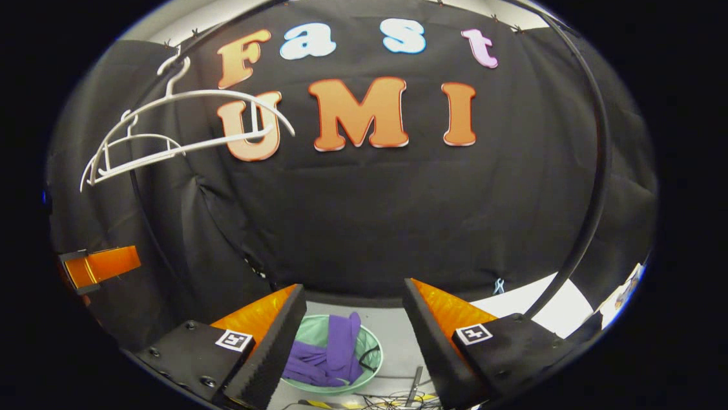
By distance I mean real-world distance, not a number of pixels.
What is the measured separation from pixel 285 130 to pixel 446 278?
1324 mm

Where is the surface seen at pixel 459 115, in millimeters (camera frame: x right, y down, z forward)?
(429, -438, 767)

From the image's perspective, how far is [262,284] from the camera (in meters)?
1.231

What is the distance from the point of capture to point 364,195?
0.922 meters

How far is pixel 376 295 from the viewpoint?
4.311 feet

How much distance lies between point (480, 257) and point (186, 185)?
174.7cm

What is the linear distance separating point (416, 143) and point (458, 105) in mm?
291

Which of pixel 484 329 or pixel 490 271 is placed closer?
pixel 484 329

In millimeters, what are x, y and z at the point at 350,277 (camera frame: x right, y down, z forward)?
(-78, 513, 1219)

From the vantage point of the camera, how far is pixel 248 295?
1097mm

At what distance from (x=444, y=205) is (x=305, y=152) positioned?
0.697m

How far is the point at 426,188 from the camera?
913 mm

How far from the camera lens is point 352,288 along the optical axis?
1281mm

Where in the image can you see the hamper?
[371, 350]

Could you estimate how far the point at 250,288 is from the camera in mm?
1129

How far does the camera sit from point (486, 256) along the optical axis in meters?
1.135

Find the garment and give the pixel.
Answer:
[329, 356]

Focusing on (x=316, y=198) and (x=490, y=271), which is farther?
(x=490, y=271)

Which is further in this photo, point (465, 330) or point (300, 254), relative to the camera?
point (300, 254)
